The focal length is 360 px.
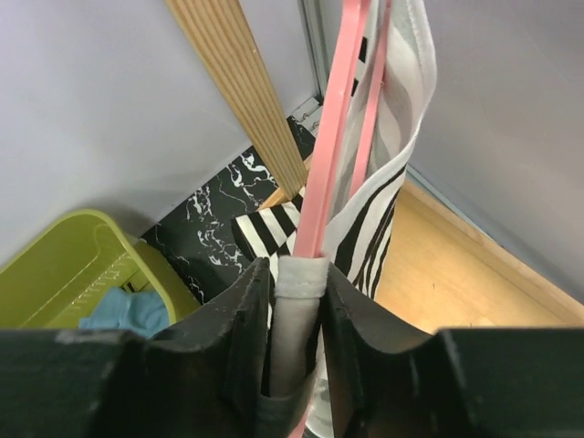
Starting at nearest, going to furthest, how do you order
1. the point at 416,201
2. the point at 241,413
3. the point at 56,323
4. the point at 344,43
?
the point at 241,413, the point at 344,43, the point at 416,201, the point at 56,323

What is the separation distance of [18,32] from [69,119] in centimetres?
10.8

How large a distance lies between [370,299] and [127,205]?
58.3 centimetres

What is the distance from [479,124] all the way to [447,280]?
0.234 meters

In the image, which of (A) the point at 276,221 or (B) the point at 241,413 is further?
(A) the point at 276,221

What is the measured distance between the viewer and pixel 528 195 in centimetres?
44.4

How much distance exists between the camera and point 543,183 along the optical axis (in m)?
0.410

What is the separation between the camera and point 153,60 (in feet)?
1.447

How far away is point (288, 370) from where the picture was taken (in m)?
0.114

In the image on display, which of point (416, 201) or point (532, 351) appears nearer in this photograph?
point (532, 351)

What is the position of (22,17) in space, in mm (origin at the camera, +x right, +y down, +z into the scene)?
(-253, -190, 329)

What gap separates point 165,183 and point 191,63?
220 millimetres

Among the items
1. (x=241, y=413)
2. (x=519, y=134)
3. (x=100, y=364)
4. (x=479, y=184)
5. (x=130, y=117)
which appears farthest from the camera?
(x=479, y=184)

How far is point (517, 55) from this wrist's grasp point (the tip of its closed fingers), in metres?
0.318

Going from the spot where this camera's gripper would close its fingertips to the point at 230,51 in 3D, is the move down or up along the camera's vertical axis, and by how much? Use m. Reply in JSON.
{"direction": "up", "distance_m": 0.160}

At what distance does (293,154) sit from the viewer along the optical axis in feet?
1.581

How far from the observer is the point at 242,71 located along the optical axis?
12.39 inches

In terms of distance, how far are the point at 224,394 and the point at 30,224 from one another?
1.842ft

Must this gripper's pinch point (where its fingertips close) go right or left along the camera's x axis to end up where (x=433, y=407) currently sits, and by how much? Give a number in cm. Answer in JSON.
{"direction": "right", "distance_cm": 1.6}

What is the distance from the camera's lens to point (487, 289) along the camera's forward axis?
0.524 meters

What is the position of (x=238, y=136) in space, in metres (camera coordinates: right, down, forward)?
(-0.105, -0.159, 0.656)

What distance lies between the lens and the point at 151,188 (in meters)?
0.604

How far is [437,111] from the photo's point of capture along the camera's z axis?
475mm

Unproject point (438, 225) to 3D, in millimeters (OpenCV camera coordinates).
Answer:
(222, 5, 554)

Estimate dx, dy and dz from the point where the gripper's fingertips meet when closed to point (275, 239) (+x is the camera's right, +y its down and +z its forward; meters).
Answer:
(-0.030, 0.006, 0.404)

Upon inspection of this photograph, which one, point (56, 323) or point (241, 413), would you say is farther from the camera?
point (56, 323)

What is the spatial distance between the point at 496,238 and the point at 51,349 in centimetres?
63.8
